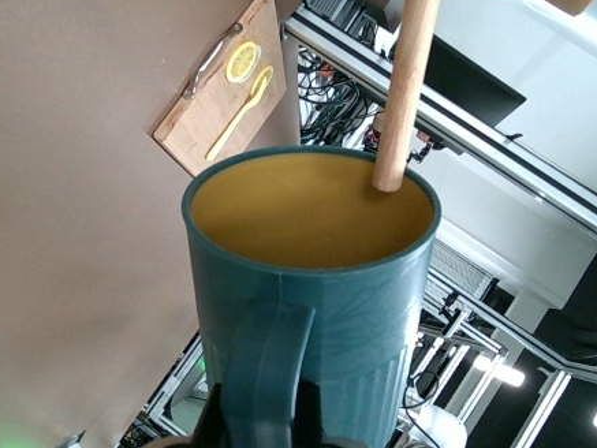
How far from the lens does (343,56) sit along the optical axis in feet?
2.502

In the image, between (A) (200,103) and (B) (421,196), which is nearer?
(B) (421,196)

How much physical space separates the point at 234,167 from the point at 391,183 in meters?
0.054

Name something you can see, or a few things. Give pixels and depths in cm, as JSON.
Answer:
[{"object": "cup", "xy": [313, 276], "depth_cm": 13.5}]

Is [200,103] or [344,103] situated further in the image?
[344,103]

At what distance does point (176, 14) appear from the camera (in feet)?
1.737

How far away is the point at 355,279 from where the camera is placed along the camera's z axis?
13.8cm

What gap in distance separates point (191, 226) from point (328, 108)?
128.5 centimetres

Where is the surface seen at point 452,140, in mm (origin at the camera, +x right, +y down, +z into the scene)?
(224, -122, 764)

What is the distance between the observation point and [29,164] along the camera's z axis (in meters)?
0.469

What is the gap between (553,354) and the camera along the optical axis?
69.94 inches

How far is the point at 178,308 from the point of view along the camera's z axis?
54.61 inches

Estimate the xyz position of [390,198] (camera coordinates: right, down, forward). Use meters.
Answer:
(0.033, -0.009, 0.192)

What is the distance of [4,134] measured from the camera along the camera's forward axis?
41.8 centimetres

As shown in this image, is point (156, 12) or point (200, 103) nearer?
point (156, 12)

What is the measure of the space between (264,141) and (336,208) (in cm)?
91.5

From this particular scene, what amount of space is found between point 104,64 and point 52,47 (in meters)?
0.073

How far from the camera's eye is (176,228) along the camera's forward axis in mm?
963
